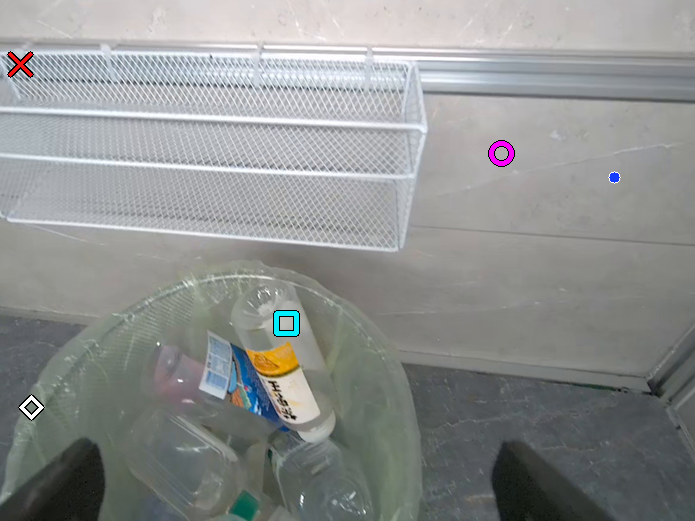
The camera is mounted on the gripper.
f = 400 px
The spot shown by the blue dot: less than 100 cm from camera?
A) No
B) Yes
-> B
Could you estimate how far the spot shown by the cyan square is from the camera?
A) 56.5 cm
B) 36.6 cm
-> B
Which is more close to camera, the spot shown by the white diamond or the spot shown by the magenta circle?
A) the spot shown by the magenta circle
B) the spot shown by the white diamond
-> B
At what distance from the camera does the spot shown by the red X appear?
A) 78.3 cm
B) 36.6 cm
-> B
